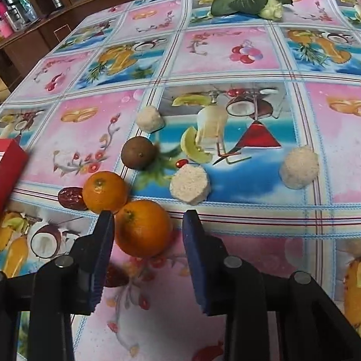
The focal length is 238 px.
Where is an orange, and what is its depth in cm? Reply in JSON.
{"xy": [143, 227], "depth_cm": 12.3}
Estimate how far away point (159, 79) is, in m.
0.257
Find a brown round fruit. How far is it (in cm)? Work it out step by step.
Pixel: (138, 152)
Endpoints: (128, 168), (149, 139)
Apparent span = √((149 - 128)² + (168 - 139)²) = 36 px
Real span ≈ 2.6 cm
Depth = focal length · real span / apparent span = 238 · 2.6 / 36 = 17.2 cm
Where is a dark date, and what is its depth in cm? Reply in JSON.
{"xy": [70, 198], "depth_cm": 17.1}
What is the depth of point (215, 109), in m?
0.200
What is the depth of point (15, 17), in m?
1.337
